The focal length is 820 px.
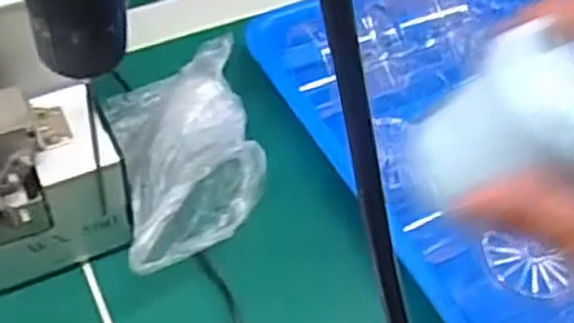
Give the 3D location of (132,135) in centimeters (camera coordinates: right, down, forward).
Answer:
(-9.0, -1.6, 48.0)

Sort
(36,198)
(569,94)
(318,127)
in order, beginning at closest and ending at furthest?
(569,94) → (36,198) → (318,127)

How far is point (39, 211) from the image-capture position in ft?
1.311

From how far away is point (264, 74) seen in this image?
514 millimetres

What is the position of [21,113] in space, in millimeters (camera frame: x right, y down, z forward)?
(-126, -23, 388)

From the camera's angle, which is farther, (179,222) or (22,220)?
(179,222)

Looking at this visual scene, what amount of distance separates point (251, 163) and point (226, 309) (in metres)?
0.084

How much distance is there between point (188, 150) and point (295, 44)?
12.2 cm

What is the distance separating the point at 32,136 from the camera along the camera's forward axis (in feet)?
1.274

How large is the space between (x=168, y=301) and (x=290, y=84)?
0.156 metres

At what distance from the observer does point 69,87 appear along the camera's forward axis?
0.429 m

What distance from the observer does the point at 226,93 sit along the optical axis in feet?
1.559

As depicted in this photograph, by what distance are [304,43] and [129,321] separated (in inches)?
8.00

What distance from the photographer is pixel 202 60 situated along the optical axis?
490 mm

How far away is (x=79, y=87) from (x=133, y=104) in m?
0.063

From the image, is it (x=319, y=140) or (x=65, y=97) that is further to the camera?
(x=319, y=140)

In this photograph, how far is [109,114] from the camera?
0.482 meters

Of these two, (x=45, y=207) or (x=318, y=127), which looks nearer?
(x=45, y=207)

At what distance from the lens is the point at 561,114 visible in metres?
0.262

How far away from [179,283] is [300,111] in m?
0.128

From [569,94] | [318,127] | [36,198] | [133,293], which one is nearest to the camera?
[569,94]

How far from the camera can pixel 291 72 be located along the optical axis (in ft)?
1.696

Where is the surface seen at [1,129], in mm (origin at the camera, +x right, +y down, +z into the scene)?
(-132, -15, 380)
